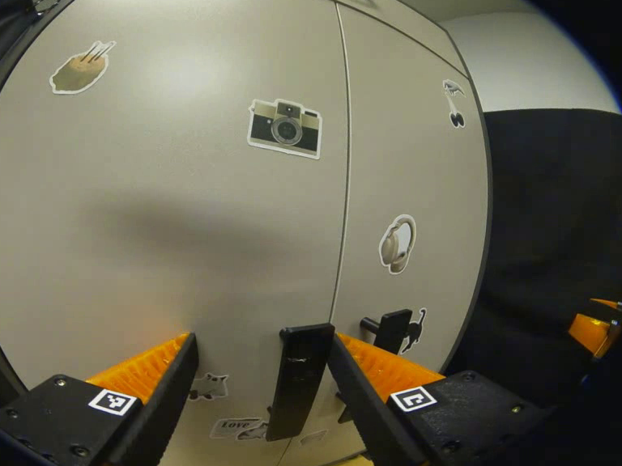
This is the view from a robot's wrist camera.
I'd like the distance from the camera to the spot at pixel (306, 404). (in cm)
Around 16.4 cm.
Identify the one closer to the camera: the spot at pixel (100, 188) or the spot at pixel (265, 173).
The spot at pixel (100, 188).
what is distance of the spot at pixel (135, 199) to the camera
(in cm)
Around 11.4 cm.
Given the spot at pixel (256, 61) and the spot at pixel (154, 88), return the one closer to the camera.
The spot at pixel (154, 88).
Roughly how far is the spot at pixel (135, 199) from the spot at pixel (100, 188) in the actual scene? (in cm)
Around 2.3 cm.
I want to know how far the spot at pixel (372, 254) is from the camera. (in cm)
Around 19.9 cm.
